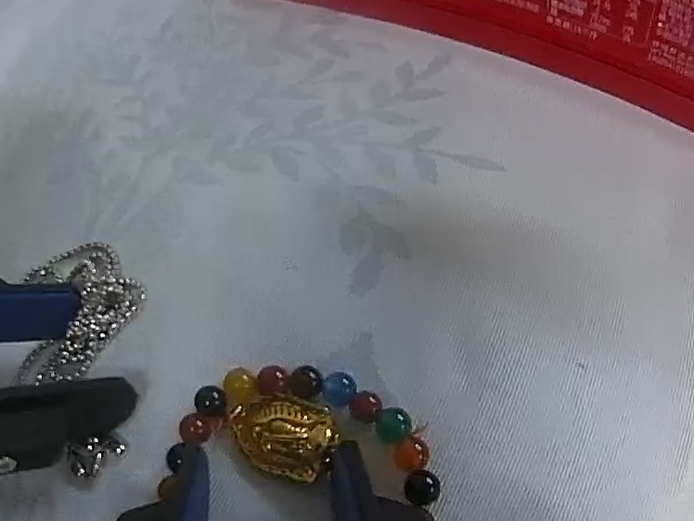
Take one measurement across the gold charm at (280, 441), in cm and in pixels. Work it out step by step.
Physical size ≈ 1.8 cm
Opposite edges: (270, 474), (294, 397)
Size in pixels = √((294 - 270)² + (474 - 397)²) = 81 px
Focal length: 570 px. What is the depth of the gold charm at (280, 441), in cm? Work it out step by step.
Depth = focal length · physical size / size in pixels = 570 · 1.8 / 81 = 12.7 cm
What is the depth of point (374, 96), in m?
0.18
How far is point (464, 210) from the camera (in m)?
0.15
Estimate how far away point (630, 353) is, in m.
0.12
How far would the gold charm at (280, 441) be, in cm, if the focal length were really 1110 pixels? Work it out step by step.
Depth = focal length · physical size / size in pixels = 1110 · 1.8 / 81 = 24.7 cm
